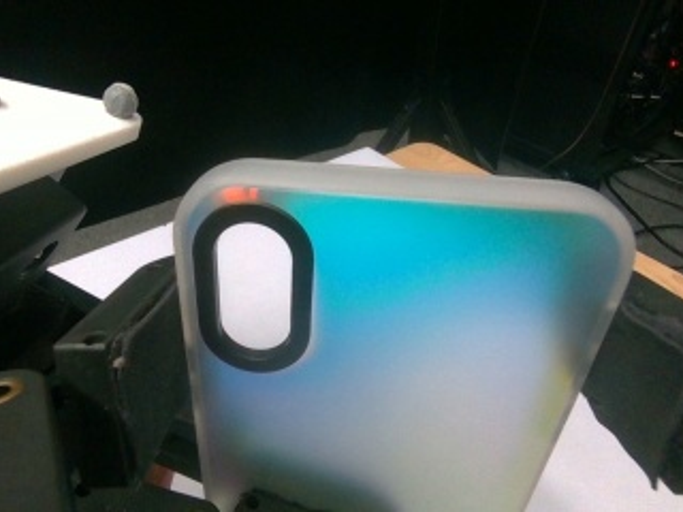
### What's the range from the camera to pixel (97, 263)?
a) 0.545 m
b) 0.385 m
b) 0.385 m

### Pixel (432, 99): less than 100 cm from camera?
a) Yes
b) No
b) No

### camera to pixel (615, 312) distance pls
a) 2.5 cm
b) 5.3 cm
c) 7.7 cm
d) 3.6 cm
c) 7.7 cm

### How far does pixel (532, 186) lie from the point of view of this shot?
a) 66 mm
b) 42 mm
a) 66 mm

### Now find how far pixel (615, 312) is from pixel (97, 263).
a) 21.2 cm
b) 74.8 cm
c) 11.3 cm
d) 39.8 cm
d) 39.8 cm

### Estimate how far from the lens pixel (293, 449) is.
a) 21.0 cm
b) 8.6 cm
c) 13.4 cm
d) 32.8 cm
b) 8.6 cm

